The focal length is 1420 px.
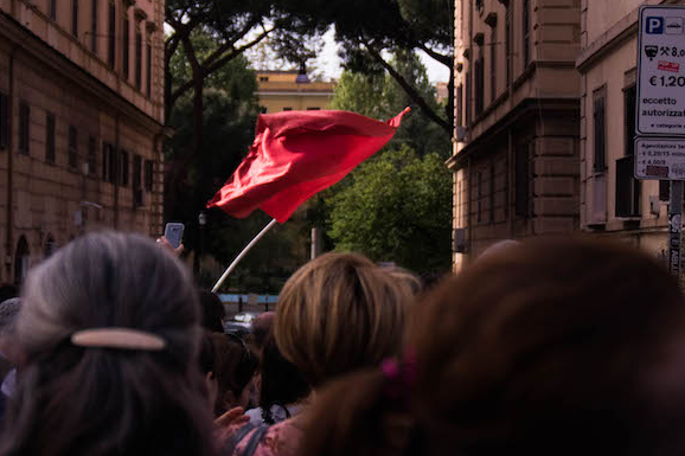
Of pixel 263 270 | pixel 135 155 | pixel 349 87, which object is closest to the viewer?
pixel 135 155

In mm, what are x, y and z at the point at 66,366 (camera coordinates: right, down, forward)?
(-451, 227, 2326)

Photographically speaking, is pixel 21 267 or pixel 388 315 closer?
pixel 388 315

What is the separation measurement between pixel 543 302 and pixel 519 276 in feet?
0.17

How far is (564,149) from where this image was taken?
88.3ft

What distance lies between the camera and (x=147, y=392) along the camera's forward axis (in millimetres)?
2279

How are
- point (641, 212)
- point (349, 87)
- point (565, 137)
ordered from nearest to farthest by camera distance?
point (641, 212)
point (565, 137)
point (349, 87)

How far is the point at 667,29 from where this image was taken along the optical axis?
824 cm

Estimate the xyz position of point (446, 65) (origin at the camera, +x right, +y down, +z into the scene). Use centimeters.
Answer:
(382, -598, 5233)

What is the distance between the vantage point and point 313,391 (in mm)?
3677

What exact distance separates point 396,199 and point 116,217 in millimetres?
14032

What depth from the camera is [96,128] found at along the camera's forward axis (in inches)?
1428

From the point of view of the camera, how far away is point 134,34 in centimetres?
4167

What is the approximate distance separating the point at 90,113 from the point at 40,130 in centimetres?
569

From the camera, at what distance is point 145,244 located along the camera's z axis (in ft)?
8.19

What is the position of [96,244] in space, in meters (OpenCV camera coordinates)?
(-0.43, 0.03, 2.47)

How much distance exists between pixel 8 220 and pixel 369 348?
24271 mm

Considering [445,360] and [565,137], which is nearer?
[445,360]

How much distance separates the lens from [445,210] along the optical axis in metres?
51.5

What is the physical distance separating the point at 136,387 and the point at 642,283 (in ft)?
3.60

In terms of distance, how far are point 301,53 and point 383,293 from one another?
49780mm

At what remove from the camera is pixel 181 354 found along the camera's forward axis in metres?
2.37

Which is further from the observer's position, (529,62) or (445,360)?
(529,62)
